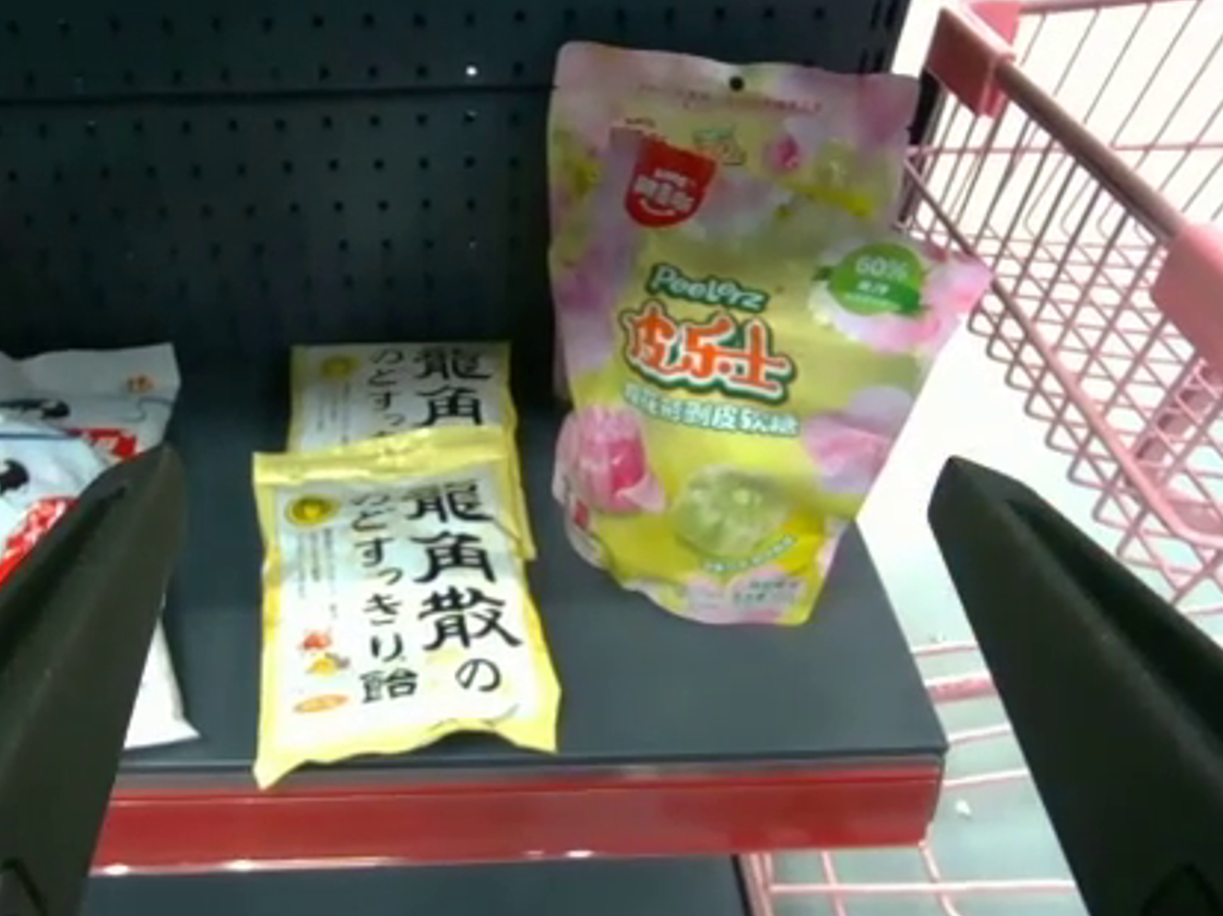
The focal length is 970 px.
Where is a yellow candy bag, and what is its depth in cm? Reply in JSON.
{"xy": [406, 639], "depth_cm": 41.0}
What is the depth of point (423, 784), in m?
0.391
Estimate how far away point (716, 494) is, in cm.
40.6
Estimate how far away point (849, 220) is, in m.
0.368
